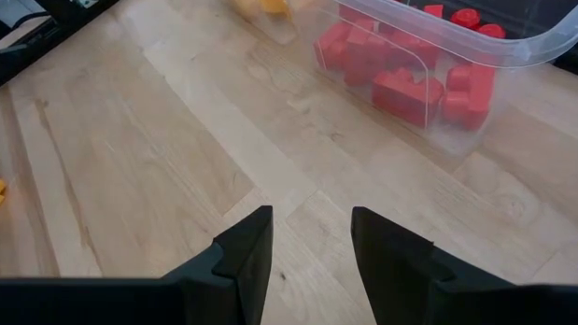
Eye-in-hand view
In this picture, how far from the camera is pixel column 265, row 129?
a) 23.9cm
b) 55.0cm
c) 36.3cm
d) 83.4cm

c) 36.3cm

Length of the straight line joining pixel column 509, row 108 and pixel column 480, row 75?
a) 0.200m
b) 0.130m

b) 0.130m

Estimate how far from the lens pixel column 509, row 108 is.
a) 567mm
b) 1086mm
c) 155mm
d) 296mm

d) 296mm

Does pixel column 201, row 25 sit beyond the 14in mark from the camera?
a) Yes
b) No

a) Yes

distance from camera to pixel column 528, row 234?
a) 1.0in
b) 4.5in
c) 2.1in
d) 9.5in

d) 9.5in

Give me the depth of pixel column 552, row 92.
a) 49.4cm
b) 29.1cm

b) 29.1cm

